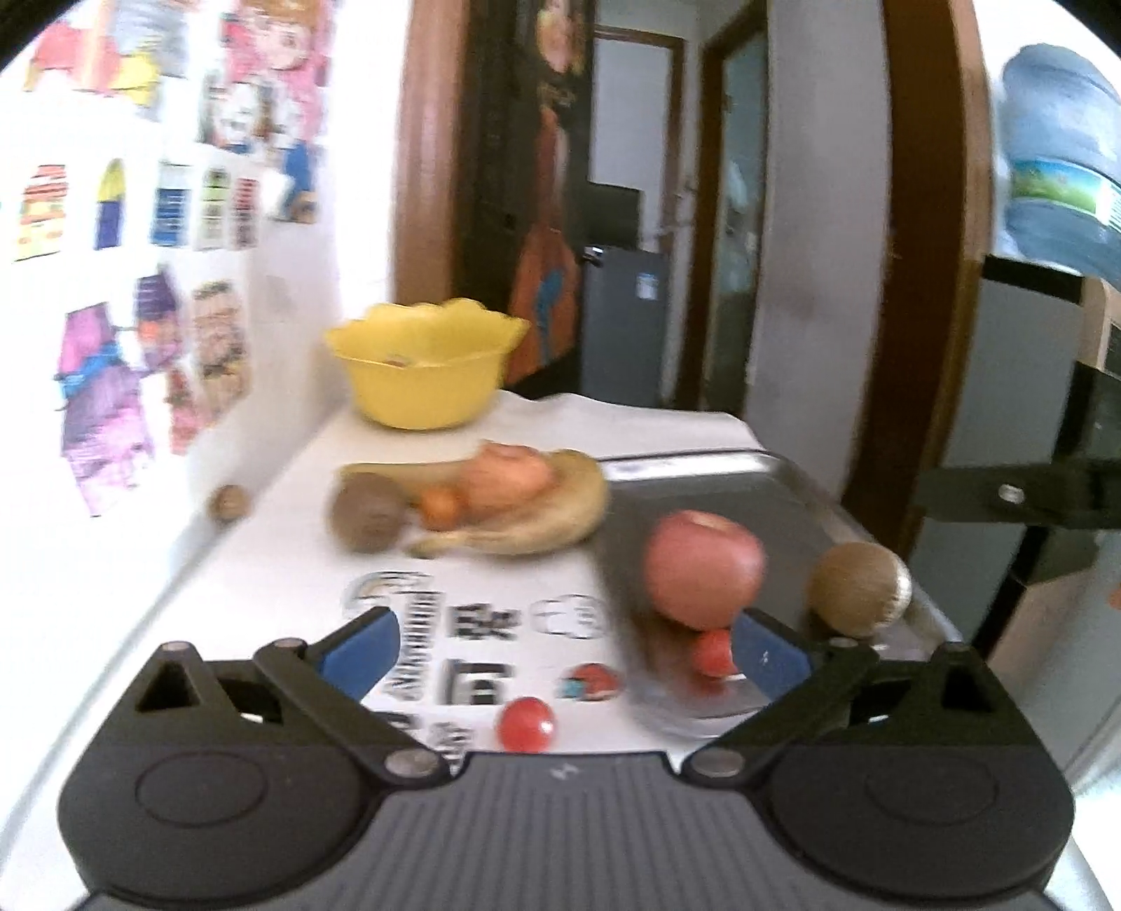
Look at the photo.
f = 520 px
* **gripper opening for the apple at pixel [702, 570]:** 67 millimetres
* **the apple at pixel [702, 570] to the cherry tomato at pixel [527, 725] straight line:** 119 millimetres
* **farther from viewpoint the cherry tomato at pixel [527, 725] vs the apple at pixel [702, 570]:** The apple
